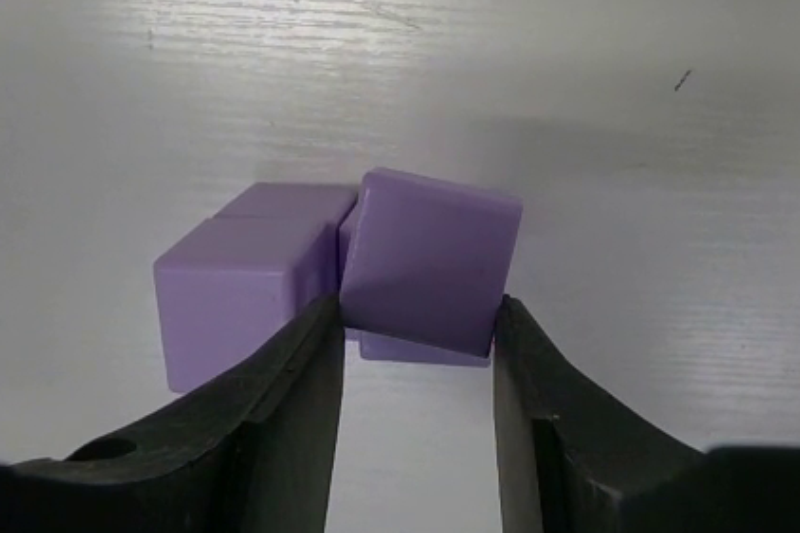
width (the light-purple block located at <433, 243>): 0.030 metres
